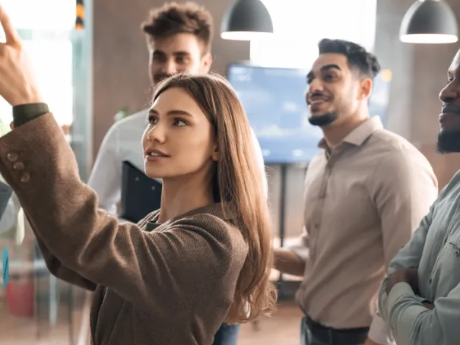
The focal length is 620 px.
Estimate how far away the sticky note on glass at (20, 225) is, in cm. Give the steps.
Edge pixels: (21, 207), (18, 245)
Real size: about 9.6 cm
Size in the image = sqrt((21 - 18)^2 + (245 - 207)^2) = 38 px
Depth = focal length * real size / size in the image = 620 * 9.6 / 38 = 156.6 cm
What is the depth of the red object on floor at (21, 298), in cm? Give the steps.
Edge pixels: (19, 279), (19, 316)
Real size: about 10.6 cm
Size in the image = 316 - 279 = 37 px
Depth = focal length * real size / size in the image = 620 * 10.6 / 37 = 177.6 cm
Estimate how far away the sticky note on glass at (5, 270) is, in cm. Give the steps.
Edge pixels: (5, 247), (5, 287)
Real size: about 9.0 cm
Size in the image = 287 - 247 = 40 px
Depth = focal length * real size / size in the image = 620 * 9.0 / 40 = 139.5 cm
